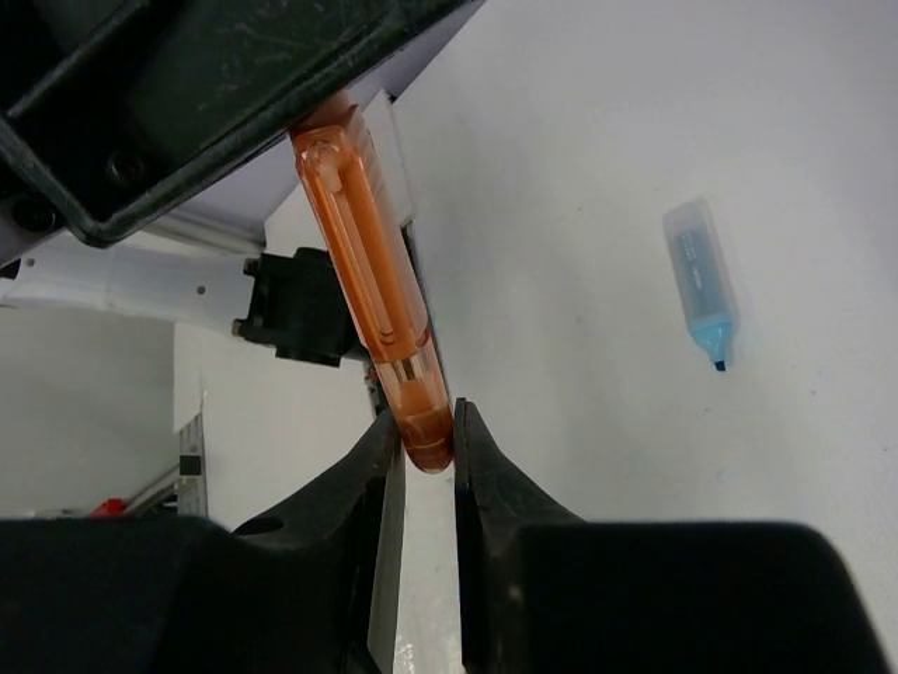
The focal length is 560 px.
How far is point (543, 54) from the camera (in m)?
0.45
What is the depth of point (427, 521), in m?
0.46
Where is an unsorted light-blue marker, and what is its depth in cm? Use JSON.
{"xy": [696, 260], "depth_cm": 32.1}
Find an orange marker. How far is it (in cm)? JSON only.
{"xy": [338, 167], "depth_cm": 8.9}
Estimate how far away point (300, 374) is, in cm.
64.6
